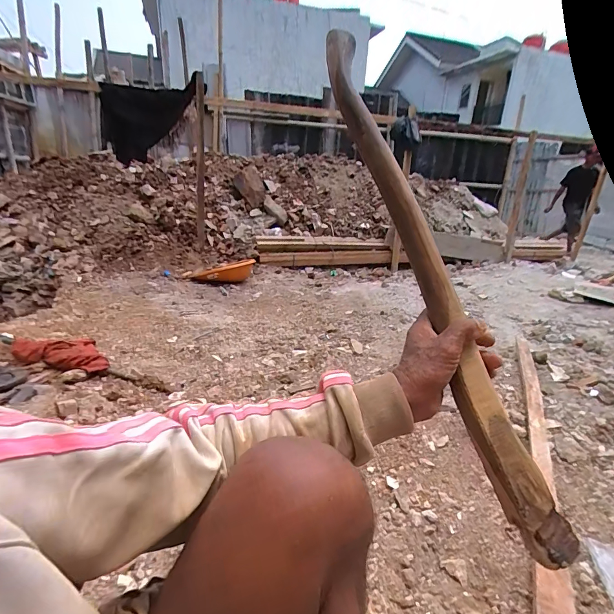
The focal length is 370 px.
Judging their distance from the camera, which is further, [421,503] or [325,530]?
[421,503]

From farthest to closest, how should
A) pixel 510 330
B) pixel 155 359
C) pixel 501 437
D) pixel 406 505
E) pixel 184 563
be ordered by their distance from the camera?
pixel 510 330
pixel 155 359
pixel 406 505
pixel 501 437
pixel 184 563

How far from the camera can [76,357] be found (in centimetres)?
125.1

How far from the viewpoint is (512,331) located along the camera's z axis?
7.608ft

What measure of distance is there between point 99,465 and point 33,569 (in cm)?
8.7

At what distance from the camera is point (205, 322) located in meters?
1.856

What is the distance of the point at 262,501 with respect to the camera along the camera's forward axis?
271 millimetres

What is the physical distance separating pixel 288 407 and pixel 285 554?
5.73 inches

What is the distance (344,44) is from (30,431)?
22.76 inches

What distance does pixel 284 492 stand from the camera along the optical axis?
267 millimetres

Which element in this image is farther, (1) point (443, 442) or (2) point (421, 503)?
(1) point (443, 442)

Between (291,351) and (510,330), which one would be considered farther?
(510,330)

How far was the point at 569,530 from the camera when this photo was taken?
0.367 m

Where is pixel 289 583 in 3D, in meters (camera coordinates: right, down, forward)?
(-0.012, 0.192, 0.259)

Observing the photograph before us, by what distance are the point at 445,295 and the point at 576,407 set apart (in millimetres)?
1269

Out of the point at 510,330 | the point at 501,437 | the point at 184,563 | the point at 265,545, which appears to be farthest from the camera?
the point at 510,330

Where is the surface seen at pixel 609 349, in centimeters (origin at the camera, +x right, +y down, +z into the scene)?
(166.4, 23.3, 204.9)

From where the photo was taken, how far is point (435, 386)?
1.238 ft

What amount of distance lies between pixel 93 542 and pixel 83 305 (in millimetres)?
2013

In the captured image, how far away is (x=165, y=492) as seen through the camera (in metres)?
0.295

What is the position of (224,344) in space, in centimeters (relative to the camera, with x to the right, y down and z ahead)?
(-36.5, 16.8, 165.0)

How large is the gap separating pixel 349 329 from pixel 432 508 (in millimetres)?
1316

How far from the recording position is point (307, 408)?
1.259ft
